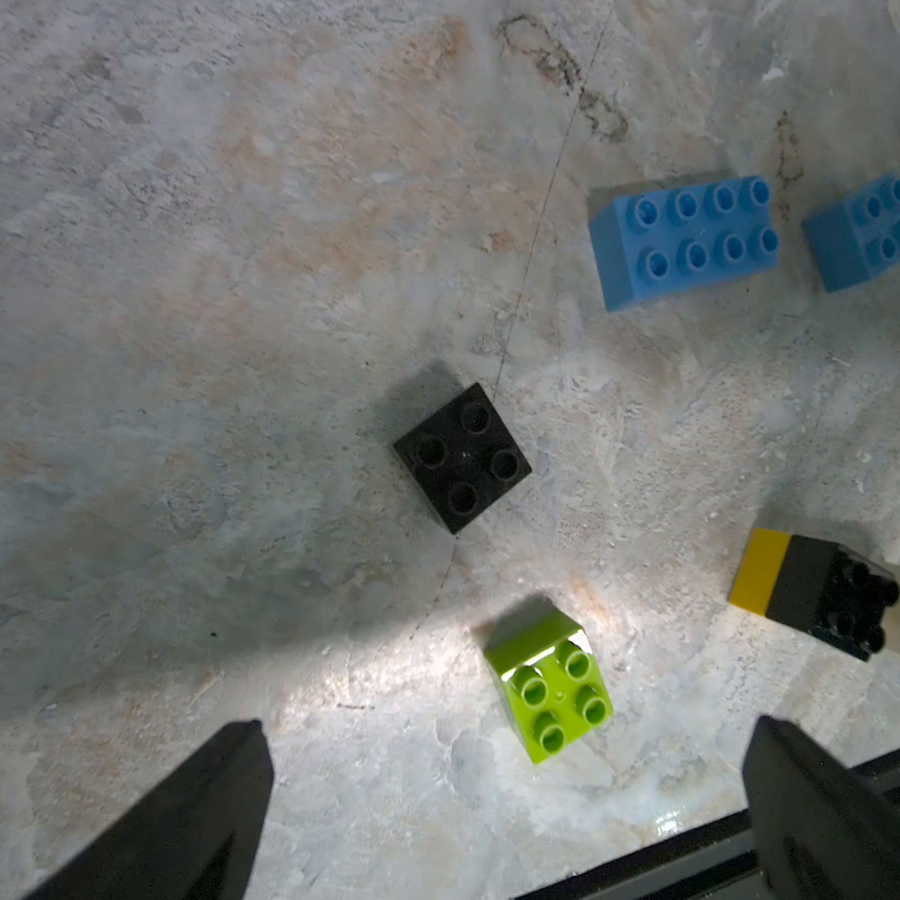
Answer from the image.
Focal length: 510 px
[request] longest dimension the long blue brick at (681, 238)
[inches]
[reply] 2.6 inches
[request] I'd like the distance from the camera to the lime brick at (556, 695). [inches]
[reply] 6.4 inches
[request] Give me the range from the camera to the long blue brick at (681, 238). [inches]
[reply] 6.9 inches
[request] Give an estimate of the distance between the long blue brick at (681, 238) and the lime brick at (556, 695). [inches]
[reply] 5.9 inches
